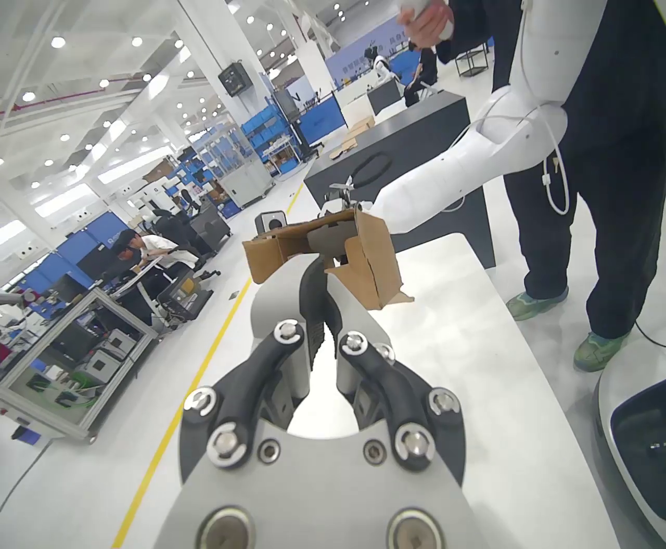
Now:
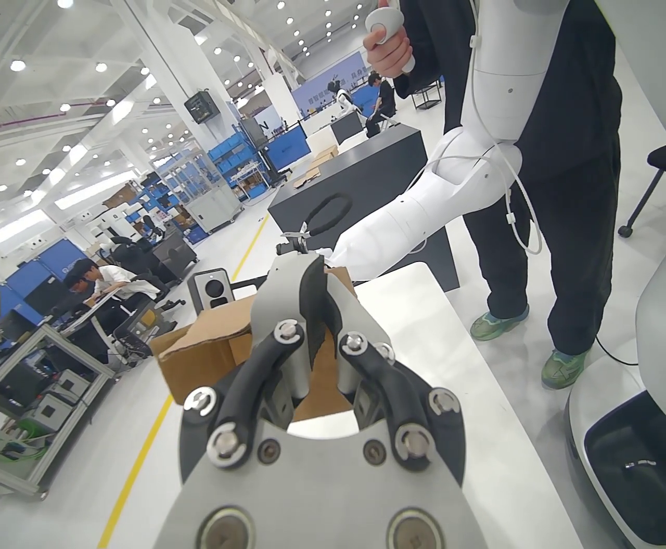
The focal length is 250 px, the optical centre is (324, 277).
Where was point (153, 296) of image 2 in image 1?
[192, 265]
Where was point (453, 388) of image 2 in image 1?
[484, 349]
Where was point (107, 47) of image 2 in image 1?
[142, 20]
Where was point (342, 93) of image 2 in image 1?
[380, 60]
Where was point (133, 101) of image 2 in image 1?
[168, 75]
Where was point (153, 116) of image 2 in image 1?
[187, 90]
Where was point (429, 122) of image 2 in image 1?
[474, 90]
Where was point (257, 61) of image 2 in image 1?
[291, 29]
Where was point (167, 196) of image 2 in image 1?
[202, 171]
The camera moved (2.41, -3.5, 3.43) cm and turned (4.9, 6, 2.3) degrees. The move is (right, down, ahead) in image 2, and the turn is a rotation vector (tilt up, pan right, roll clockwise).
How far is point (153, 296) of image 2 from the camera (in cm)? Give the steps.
Same point in image 1: (192, 265)
Lens distortion: small
Corrected for the turn = (192, 265) rotated by (-4.9, -6, -2.3) degrees = (156, 293)
Disparity in x = 156 - 153 = 3 px, too small to triangulate
Depth by eye ≈ 300.6 cm
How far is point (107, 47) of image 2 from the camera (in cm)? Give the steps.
Same point in image 1: (142, 20)
Lens distortion: too large to triangulate
Depth by eye ≈ 394.9 cm
